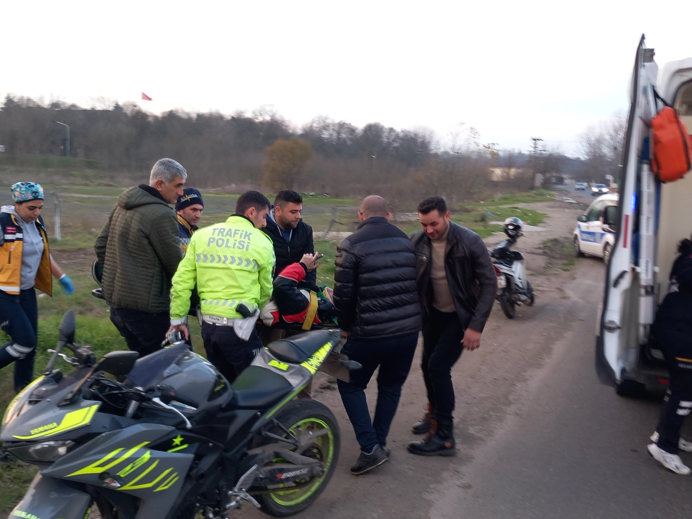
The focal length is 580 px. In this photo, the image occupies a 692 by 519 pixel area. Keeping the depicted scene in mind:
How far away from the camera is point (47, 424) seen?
91.5 inches

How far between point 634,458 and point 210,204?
30267 millimetres

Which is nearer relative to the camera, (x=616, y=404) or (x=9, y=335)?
(x=9, y=335)

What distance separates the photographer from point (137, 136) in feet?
206

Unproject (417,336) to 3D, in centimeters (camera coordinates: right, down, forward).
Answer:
(50, 54, 411)

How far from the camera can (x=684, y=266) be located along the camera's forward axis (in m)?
4.22

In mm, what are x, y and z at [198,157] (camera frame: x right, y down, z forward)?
(-15620, -10827, 61586)

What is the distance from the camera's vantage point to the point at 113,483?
249 cm

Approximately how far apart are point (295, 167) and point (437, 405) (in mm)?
47733

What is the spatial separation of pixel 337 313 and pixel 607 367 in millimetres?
2086

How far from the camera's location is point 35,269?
14.6 ft

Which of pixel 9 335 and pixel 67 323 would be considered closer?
pixel 67 323

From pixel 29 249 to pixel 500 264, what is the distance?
21.1 ft

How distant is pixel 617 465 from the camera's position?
4.27 metres

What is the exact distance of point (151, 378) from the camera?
282 cm

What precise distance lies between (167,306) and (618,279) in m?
3.36

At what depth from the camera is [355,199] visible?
1754 inches

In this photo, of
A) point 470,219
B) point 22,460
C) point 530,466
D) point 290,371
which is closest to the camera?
point 22,460

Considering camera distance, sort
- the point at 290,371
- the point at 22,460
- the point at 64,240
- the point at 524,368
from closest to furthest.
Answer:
the point at 22,460
the point at 290,371
the point at 524,368
the point at 64,240

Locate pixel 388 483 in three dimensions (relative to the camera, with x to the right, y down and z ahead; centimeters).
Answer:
(29, 151, 395)

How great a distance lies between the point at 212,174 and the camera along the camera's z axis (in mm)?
59530

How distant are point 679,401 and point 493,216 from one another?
898 inches

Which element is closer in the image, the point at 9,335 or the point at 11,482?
the point at 11,482
